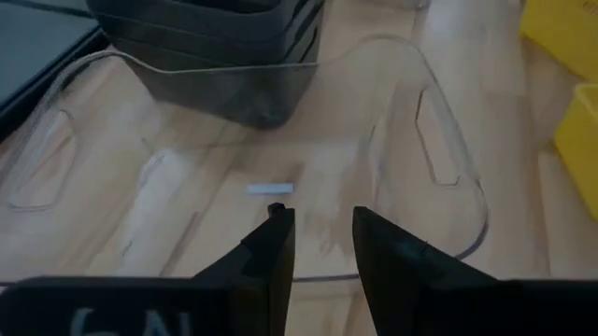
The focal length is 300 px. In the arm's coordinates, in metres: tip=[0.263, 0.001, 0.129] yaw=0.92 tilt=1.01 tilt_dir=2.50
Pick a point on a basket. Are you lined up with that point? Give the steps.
Basket: at (559, 21)
Spot straight below the gripper: (319, 313)
Gap right in the image ≈ 0.290 m
Gap up in the image ≈ 0.298 m
Image right, in the arm's axes = (cos(yaw), sin(yaw)) = (cos(0.92), sin(0.92)) = (0.606, 0.796)
Image up, in the arm's axes = (-sin(yaw), cos(yaw)) = (-0.796, 0.606)
Move = gap right × image right + gap up × image up = 0.290 × (0.606, 0.796) + 0.298 × (-0.796, 0.606) = (-0.061, 0.411) m
Target = tip + move = (0.263, 0.001) + (-0.061, 0.411) = (0.202, 0.412) m
Length of the move = √((-0.061)² + 0.411²) = 0.416 m
Lined up (within 0.02 m)? 0.416 ≥ 0.02, so no
